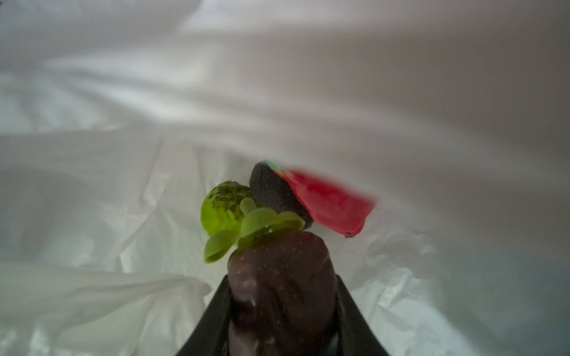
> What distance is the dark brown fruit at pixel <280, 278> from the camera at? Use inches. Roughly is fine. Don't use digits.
Three inches
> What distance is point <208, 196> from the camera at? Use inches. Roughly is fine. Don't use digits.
Ten inches
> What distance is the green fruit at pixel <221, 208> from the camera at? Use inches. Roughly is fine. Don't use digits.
Nine inches
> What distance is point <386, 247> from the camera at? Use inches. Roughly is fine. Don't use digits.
Seven inches
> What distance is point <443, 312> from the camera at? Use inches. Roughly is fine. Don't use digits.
Six inches
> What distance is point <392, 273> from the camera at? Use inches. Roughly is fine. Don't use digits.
Seven inches
